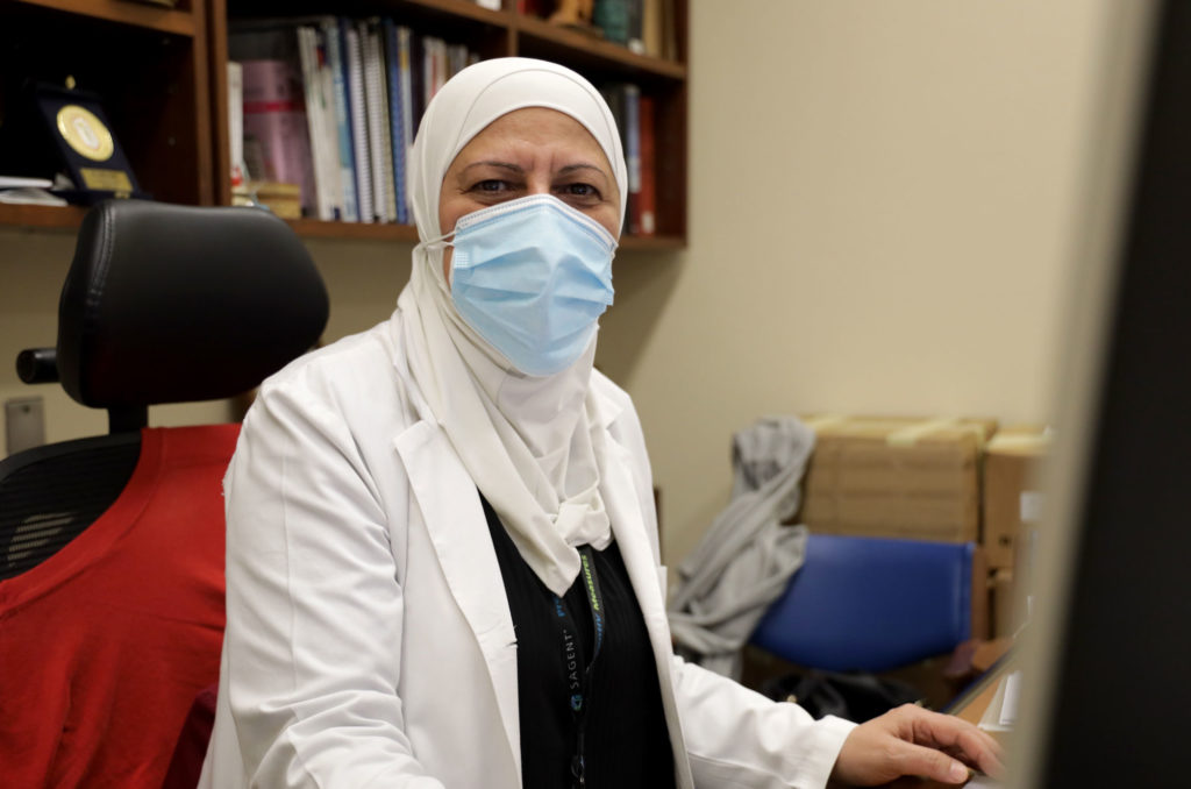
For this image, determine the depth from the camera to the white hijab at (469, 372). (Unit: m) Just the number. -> 1.309
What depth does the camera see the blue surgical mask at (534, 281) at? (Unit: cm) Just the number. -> 128.6
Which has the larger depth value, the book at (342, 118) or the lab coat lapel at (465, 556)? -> book
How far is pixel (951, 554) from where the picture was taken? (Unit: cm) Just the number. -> 209.1
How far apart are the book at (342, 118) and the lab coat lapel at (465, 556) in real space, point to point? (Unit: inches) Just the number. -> 36.7
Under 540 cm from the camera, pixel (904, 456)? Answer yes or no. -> Yes.
